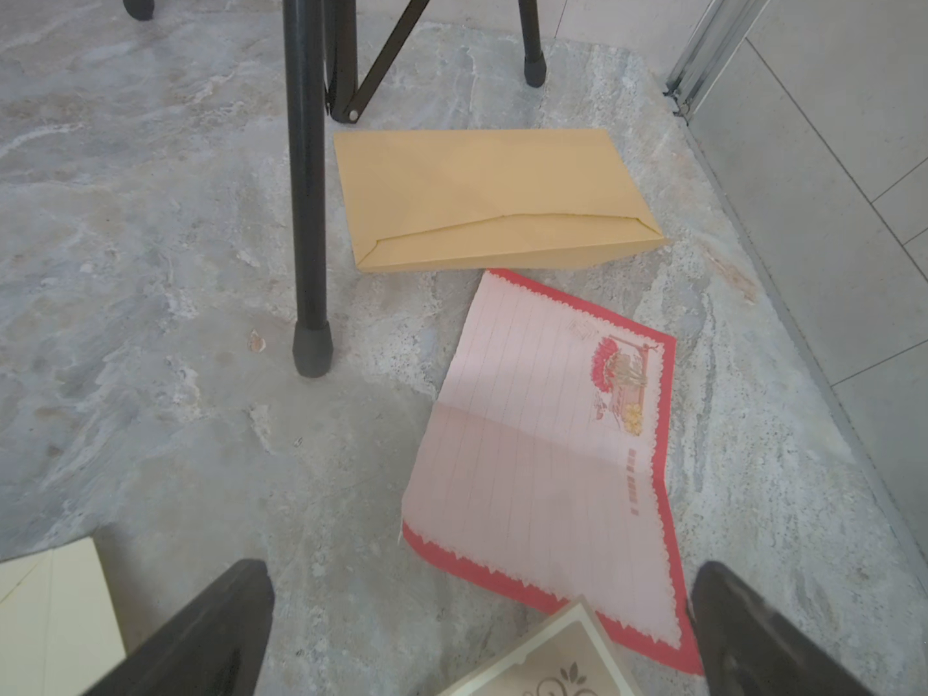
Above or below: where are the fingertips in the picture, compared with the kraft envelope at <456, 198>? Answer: In the picture, the fingertips are below the kraft envelope at <456, 198>.
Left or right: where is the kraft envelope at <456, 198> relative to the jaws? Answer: My answer: left.
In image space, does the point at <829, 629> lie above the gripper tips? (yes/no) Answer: No.
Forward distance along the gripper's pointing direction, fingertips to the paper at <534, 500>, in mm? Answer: About 94mm.
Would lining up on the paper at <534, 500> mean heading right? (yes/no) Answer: yes
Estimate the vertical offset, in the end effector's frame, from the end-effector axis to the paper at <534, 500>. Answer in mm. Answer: Move the gripper 76mm down.
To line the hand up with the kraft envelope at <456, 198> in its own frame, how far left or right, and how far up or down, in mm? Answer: Move 15mm to the left and 31mm up.
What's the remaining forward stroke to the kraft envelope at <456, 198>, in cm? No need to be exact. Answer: Approx. 24cm.
